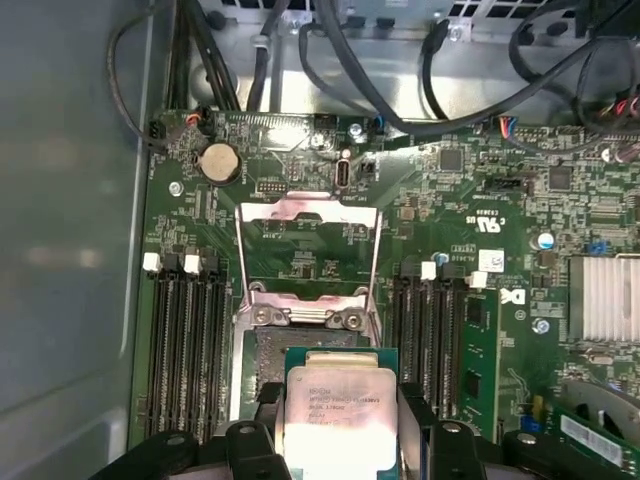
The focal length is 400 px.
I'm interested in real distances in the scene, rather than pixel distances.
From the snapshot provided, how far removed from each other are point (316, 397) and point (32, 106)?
0.465 ft

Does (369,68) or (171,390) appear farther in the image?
(369,68)

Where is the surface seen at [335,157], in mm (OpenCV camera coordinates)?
(10, -46, 212)

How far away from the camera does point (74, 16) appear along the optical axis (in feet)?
0.490

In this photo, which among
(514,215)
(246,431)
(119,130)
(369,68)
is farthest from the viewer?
(369,68)

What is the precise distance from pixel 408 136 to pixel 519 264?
3.51 inches

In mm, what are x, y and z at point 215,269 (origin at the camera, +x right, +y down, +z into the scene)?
(-51, 13, 199)

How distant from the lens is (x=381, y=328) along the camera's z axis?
8.04 inches

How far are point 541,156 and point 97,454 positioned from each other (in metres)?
0.269

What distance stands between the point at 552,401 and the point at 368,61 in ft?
0.664

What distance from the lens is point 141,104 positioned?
0.206 metres

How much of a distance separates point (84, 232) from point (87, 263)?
0.013 m

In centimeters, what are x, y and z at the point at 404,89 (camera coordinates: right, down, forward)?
(5.0, -8.9, 22.8)

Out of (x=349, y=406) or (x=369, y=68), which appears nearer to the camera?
(x=349, y=406)

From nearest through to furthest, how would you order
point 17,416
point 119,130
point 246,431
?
point 246,431 < point 17,416 < point 119,130

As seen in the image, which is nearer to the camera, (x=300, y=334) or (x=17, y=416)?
(x=17, y=416)

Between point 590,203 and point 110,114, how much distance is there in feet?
0.797

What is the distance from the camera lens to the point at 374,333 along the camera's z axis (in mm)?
203

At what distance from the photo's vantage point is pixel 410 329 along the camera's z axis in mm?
203

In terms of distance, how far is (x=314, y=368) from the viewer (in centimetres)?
15.6

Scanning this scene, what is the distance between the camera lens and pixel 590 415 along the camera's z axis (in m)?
0.160

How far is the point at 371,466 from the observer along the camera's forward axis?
152 millimetres

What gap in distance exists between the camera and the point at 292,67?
23.1 centimetres
